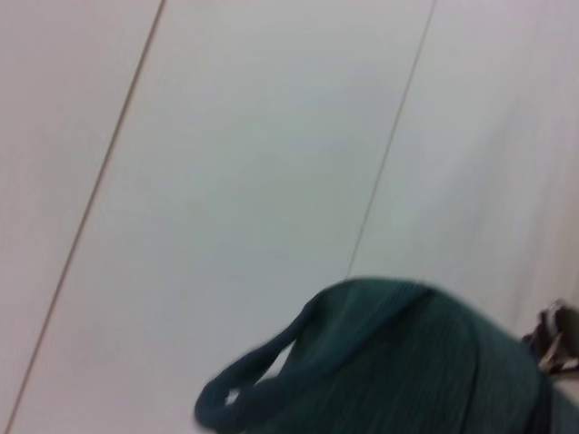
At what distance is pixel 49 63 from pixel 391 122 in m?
0.455

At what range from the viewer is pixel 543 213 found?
124.9cm

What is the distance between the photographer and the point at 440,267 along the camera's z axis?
0.922m

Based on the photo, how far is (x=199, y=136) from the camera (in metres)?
0.508

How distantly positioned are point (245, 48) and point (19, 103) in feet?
0.719

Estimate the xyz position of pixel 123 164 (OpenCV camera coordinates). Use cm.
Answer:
(-13.7, -4.3, 45.6)

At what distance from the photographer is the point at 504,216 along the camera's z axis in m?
1.083

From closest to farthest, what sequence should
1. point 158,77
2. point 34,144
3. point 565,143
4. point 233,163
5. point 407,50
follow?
point 34,144, point 158,77, point 233,163, point 407,50, point 565,143

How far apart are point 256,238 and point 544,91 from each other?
796 millimetres

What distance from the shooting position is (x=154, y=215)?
489 mm

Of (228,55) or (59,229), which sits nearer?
(59,229)

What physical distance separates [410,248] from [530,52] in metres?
0.465

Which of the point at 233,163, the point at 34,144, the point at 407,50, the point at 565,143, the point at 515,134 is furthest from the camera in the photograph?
the point at 565,143

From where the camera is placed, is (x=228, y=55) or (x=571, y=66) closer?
(x=228, y=55)

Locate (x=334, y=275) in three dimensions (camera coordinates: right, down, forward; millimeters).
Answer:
(57, 75, 705)

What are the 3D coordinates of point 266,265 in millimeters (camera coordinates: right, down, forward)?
(-25, 54, 610)

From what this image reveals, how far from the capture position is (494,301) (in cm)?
112.9

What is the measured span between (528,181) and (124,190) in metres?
0.921

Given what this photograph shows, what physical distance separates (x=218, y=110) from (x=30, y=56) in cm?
17.5

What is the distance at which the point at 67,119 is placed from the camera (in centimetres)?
41.4

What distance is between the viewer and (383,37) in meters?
0.684

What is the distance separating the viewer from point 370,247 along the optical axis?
0.756 metres

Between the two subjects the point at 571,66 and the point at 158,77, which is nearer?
the point at 158,77
